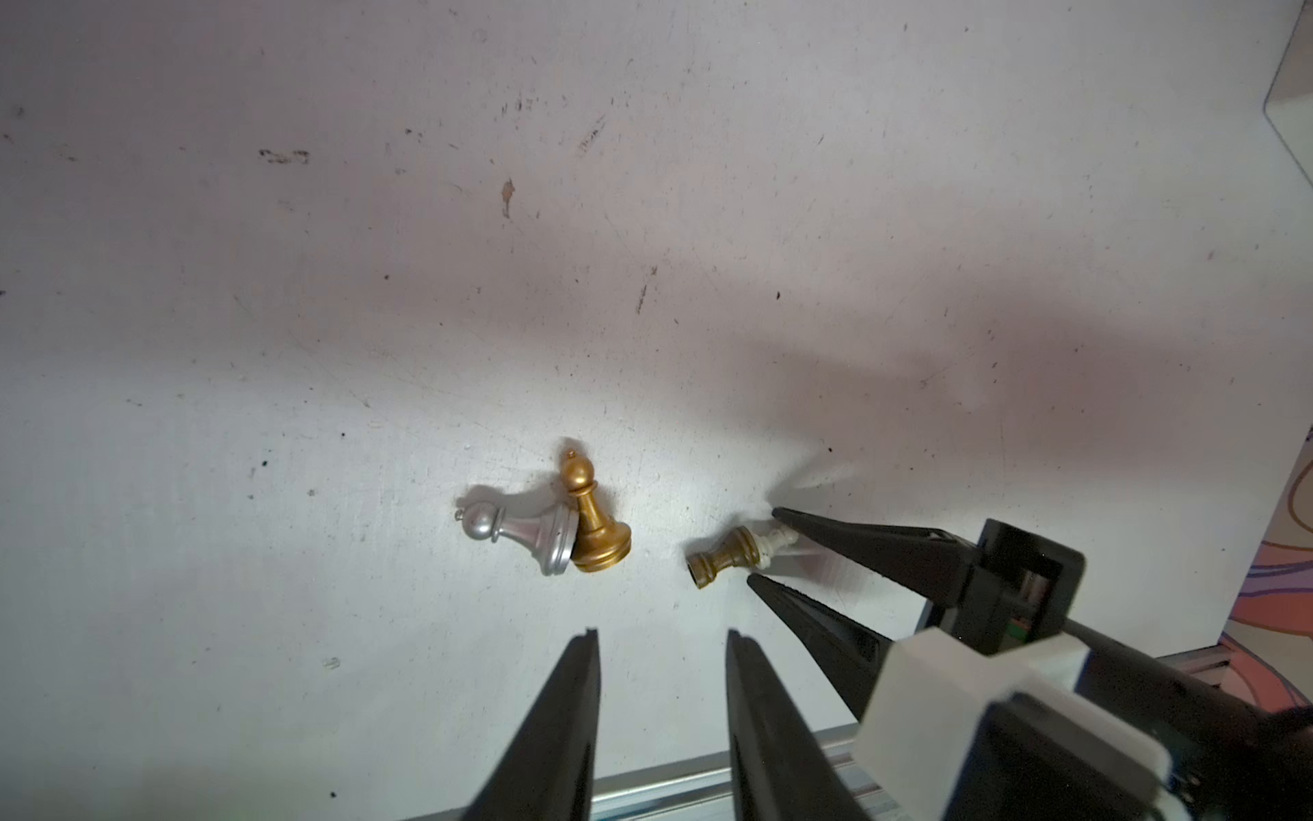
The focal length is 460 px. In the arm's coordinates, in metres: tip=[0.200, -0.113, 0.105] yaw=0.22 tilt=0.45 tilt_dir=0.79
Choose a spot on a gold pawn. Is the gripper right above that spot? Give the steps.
Gold pawn: at (593, 526)
Spot straight below the gripper: (572, 496)
Gap right in the picture ~ 0.007 m
Gap up in the picture ~ -0.012 m
Picture right, in the arm's axes = (cos(yaw), sin(yaw)) = (cos(0.22), sin(0.22)) = (0.976, 0.218)
Picture up, in the arm's axes = (-sin(yaw), cos(yaw)) = (-0.218, 0.976)
Move = gap right * picture right + gap up * picture up = 0.007 * (0.976, 0.218) + (-0.012) * (-0.218, 0.976) = (0.009, -0.010) m
Goal = tip + move = (0.200, -0.113) + (0.009, -0.010) = (0.209, -0.123) m
Length of the move = sqrt(0.009**2 + (-0.010)**2) = 0.013 m
Lined up (within 0.02 m)? 0.013 < 0.02, so yes
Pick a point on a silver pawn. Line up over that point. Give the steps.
Silver pawn: at (521, 533)
Spot straight below the gripper: (572, 496)
Gap right in the picture ~ -0.019 m
Gap up in the picture ~ -0.012 m
Picture right, in the arm's axes = (cos(yaw), sin(yaw)) = (cos(0.22), sin(0.22)) = (0.976, 0.218)
Picture up, in the arm's axes = (-sin(yaw), cos(yaw)) = (-0.218, 0.976)
Move = gap right * picture right + gap up * picture up = -0.019 * (0.976, 0.218) + (-0.012) * (-0.218, 0.976) = (-0.016, -0.016) m
Goal = tip + move = (0.200, -0.113) + (-0.016, -0.016) = (0.184, -0.129) m
Length of the move = sqrt((-0.016)**2 + (-0.016)**2) = 0.023 m
Already lined up (within 0.02 m)? 0.023 >= 0.02, so no
